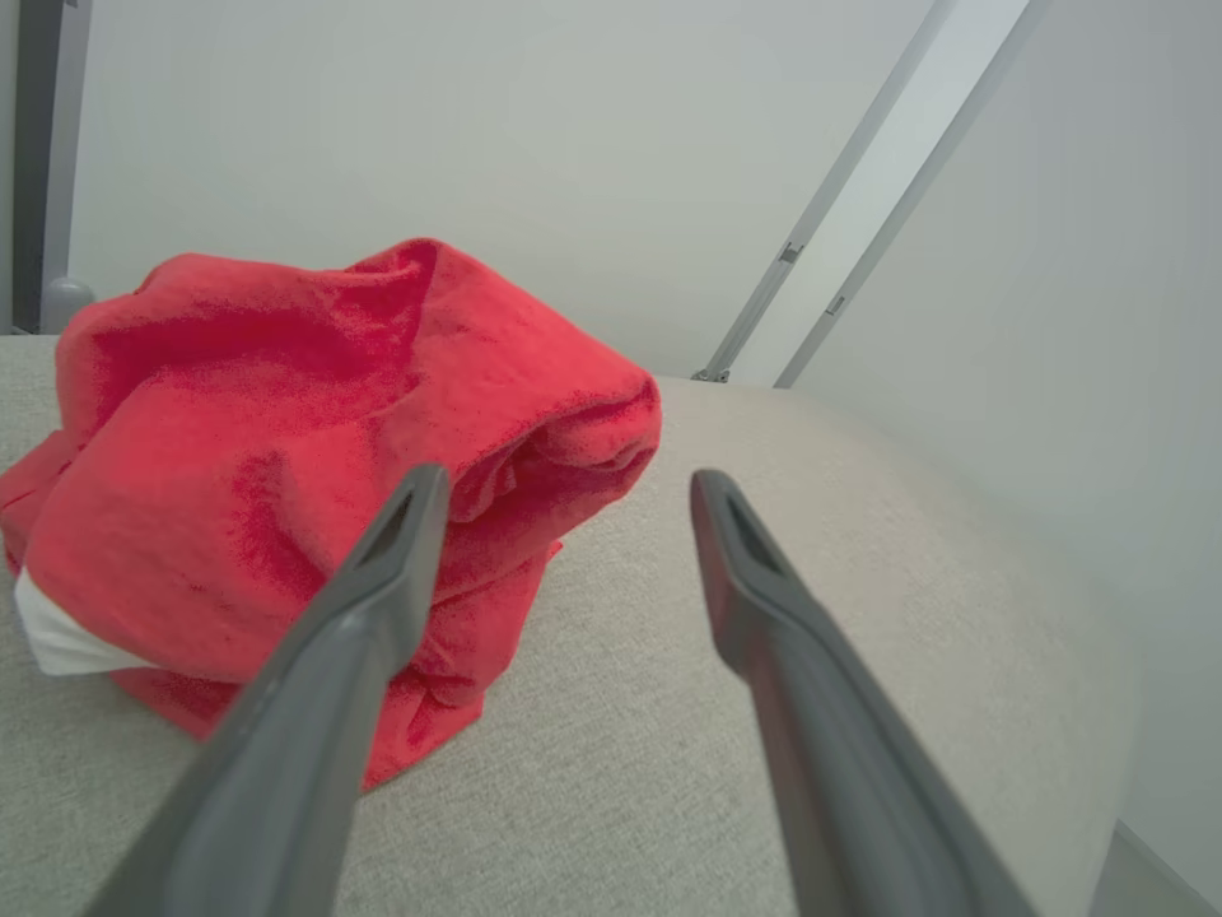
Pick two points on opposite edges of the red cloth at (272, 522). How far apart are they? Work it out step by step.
Real span: about 16.4 cm
Endpoints: (150, 706), (454, 250)
Span in pixels = sqrt((454 - 150)^2 + (706 - 250)^2) = 548 px
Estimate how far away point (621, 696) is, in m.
0.255
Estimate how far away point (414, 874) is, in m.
0.177
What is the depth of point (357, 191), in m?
0.652
